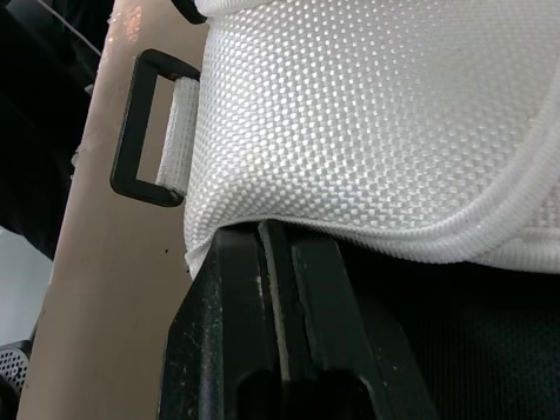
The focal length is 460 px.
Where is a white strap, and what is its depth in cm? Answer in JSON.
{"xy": [182, 118], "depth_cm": 11.4}
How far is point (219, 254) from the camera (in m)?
0.068
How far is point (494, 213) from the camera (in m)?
0.064
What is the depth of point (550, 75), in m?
0.071
